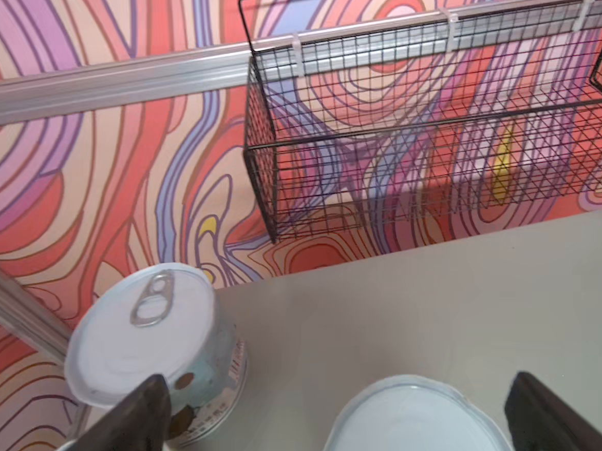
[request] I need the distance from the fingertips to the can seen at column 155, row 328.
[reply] The Euclidean distance from the gripper fingertips to the can seen at column 155, row 328 is 0.129 metres.
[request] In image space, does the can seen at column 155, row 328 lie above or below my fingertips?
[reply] The can seen at column 155, row 328 appears above the fingertips in the 2D image.
